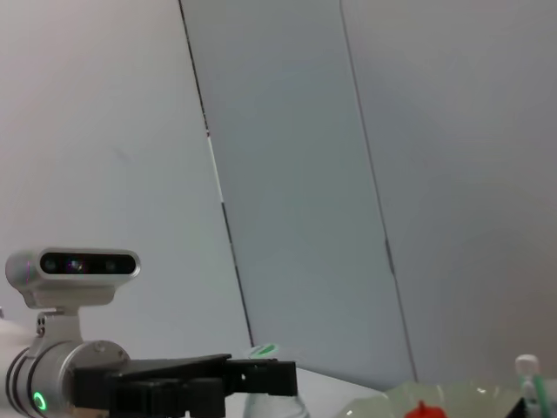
Question: distance from the surface at column 232, row 313 to the surface at column 332, row 198 in centimetres? Just the number.
Answer: 37.3

Question: How much farther off is the surface at column 232, row 313 than the surface at column 446, row 107 in centimetres? Just the number.
Answer: 42.8

Question: Distance of the surface at column 232, row 293 relative to the surface at column 228, row 165 in centimetres? Just the number.
Answer: 25.0

Question: Please report the distance between the lens and the surface at column 332, row 198. I need it in centimetres. Just the number.
Answer: 77.5

Question: What's the camera's distance to the surface at column 228, row 165 in centimetres? Just the number.
Answer: 99.2

Question: What's the distance to the surface at column 394, row 239 from the camera position in centimetres? Just the number.
Answer: 69.2

Question: So how far away from us is the surface at column 200, row 62 in this picture in centimetres? Just the number.
Answer: 101.0

Question: Where along the depth axis is the surface at column 232, row 293, counting from the camera in centimetres? Just the number.
Answer: 102.8

